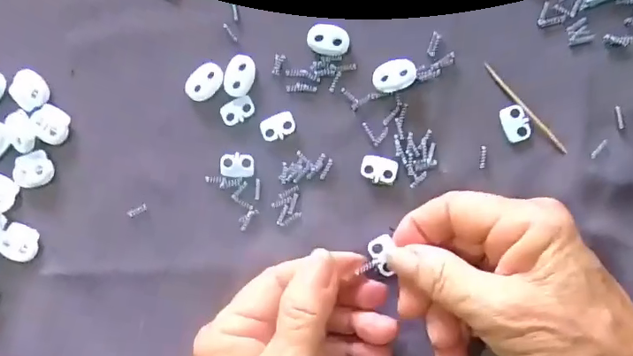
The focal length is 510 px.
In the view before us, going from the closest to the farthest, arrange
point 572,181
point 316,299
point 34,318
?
point 316,299, point 572,181, point 34,318

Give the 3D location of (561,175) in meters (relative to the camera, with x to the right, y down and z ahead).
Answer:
(0.123, -0.001, 0.257)

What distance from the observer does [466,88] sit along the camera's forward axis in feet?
0.874

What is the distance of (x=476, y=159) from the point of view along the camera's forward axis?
265mm

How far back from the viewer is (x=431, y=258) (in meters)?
0.221

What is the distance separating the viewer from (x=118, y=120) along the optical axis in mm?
286

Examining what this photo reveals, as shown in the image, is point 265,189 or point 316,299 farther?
point 265,189

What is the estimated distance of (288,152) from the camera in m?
0.275

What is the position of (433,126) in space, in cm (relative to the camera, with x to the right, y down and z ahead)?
(6.2, -2.7, 26.8)

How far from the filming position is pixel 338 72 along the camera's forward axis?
0.274 meters

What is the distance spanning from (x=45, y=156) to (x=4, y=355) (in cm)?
11.4

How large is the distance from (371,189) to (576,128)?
108 millimetres

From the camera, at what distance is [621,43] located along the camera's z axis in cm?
26.0

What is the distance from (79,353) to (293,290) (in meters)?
0.148

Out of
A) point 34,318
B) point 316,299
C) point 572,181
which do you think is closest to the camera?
point 316,299

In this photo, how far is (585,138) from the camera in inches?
10.14

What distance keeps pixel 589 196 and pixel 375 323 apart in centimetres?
12.4

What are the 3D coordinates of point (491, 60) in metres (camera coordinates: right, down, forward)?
(0.091, -0.061, 0.265)

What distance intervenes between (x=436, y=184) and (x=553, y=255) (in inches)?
3.08

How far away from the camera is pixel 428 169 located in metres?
0.267

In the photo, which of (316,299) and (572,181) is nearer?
(316,299)

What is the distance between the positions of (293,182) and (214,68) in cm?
7.6

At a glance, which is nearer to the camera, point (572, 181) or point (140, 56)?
point (572, 181)
